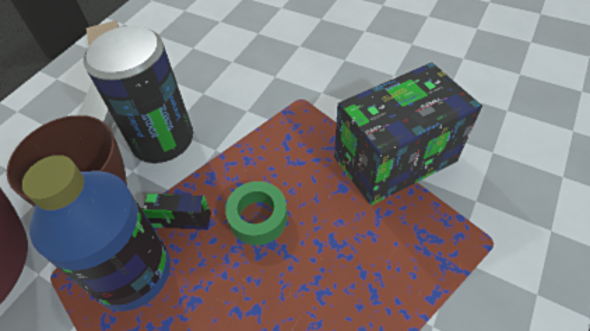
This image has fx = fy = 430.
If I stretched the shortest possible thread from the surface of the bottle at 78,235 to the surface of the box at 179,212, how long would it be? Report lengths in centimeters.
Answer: 0.7
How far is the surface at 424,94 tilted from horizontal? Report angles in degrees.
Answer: 0
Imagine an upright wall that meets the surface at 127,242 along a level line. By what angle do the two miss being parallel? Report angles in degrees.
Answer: 0
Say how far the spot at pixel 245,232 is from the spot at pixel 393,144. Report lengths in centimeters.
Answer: 13.8
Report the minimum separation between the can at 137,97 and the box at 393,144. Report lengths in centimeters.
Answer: 14.4
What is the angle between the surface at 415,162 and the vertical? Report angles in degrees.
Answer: 0
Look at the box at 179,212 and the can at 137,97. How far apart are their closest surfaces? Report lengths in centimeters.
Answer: 5.2
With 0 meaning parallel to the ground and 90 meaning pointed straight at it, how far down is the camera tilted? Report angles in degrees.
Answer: 55
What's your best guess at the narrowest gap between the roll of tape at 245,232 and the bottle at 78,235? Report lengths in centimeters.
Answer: 5.6
